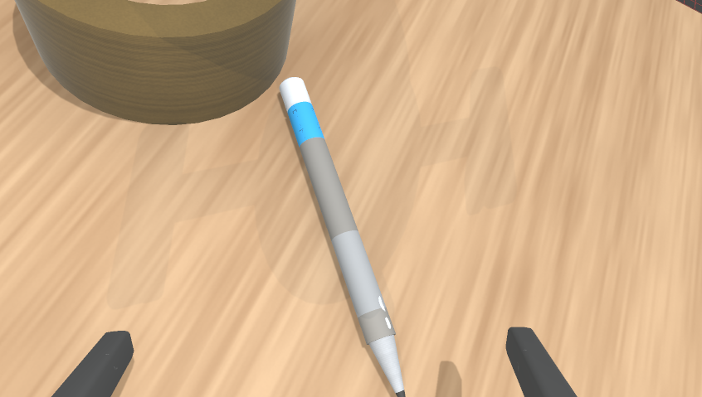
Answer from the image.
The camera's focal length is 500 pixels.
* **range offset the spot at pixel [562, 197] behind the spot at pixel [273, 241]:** 4.1 cm
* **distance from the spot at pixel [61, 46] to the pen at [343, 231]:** 11.2 cm
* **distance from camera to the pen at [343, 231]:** 18.1 cm
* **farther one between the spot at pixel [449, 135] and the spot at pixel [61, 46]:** the spot at pixel [449, 135]
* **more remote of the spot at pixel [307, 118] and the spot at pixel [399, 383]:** the spot at pixel [307, 118]
